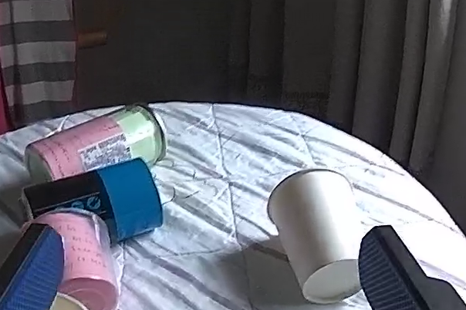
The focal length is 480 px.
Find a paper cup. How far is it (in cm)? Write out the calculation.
Position in the image: (314, 213)
Edge pixels: (284, 250), (360, 219)
Span in pixels = sqrt((360 - 284)^2 + (250 - 219)^2) = 82 px
Actual span ≈ 6.0 cm
Distance from the camera = focal length * actual span / span in pixels = 480 * 6.0 / 82 = 35.1 cm
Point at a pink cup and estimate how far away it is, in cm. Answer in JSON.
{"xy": [86, 240], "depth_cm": 31.9}
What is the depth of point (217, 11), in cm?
162.3
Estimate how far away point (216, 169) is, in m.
0.491
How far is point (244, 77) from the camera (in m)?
1.446
